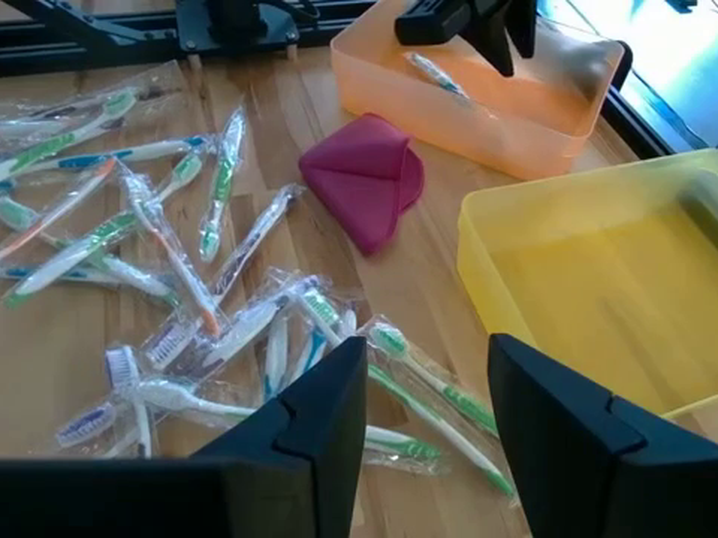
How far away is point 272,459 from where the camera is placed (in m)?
0.06

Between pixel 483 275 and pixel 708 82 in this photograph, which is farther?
pixel 708 82

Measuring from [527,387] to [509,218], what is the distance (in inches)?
12.33

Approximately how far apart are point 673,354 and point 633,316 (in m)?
0.04

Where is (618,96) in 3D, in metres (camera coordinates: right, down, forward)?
(0.282, -0.188, 0.506)

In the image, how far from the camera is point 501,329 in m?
0.32

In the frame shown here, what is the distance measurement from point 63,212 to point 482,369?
34.4cm

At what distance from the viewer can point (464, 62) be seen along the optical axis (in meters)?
0.56

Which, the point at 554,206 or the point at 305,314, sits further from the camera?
the point at 554,206

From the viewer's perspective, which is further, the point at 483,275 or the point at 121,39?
the point at 121,39

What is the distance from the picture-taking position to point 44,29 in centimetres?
53.1

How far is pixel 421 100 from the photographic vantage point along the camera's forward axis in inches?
17.25

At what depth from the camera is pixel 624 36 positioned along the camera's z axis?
240.0cm

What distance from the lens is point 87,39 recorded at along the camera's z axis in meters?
0.50

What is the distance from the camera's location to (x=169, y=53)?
530mm

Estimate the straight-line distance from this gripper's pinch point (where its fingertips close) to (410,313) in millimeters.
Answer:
252

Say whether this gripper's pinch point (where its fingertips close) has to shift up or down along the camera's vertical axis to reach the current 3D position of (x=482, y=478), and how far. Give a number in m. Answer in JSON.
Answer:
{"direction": "down", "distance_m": 0.110}

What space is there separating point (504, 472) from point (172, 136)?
40.3cm

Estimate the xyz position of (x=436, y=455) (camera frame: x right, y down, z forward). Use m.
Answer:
(0.047, 0.114, 0.293)

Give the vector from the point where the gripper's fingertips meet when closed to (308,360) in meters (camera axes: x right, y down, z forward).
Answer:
(-0.051, 0.043, 0.219)

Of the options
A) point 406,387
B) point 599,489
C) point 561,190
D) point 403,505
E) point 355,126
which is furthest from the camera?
point 355,126

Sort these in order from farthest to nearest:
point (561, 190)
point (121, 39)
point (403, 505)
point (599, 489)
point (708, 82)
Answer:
point (708, 82) → point (121, 39) → point (561, 190) → point (403, 505) → point (599, 489)

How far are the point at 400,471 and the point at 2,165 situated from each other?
1.315 feet

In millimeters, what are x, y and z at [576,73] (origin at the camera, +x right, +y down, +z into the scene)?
(244, -218, 523)

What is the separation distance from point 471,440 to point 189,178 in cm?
31.4

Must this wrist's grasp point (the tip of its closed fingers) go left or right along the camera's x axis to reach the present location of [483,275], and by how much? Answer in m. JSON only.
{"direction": "right", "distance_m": 0.068}

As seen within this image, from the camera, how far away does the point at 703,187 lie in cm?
40.5
